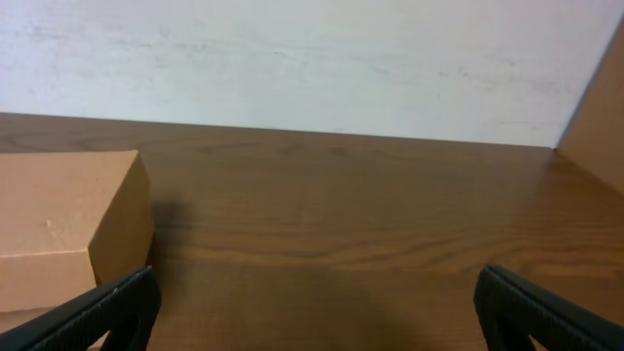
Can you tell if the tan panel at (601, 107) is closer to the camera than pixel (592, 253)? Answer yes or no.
no
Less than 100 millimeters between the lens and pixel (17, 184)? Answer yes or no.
no
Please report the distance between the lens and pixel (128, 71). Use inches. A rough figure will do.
22 inches
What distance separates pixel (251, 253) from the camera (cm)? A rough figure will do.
33 centimeters
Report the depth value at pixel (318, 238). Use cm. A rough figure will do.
36 centimeters
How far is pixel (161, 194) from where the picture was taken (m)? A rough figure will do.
0.40 meters
